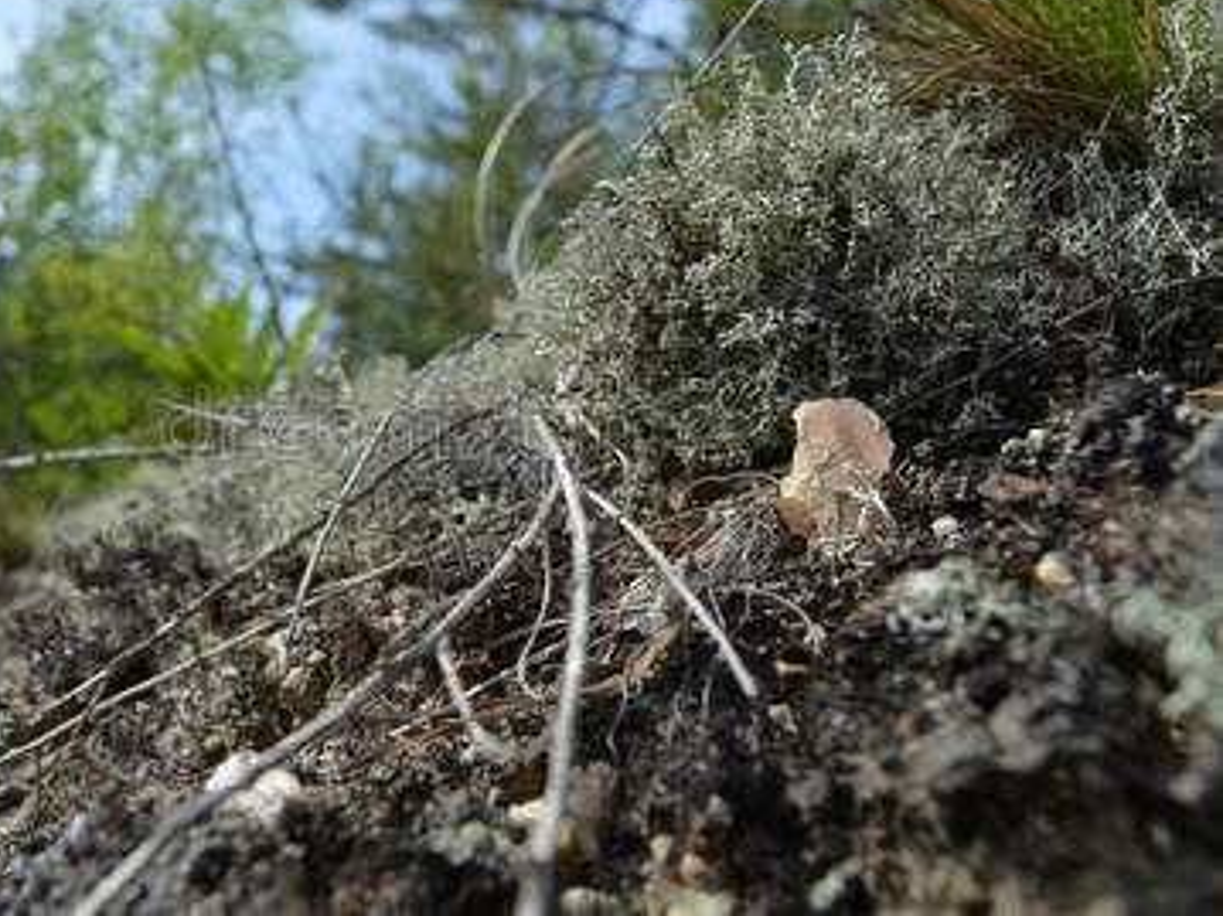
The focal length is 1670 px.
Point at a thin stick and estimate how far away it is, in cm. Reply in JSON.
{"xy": [257, 563], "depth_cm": 39.7}
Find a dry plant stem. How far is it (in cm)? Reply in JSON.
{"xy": [39, 461], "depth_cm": 63.9}
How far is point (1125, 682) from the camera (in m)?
0.313
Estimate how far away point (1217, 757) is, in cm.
29.1
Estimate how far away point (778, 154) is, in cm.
45.2
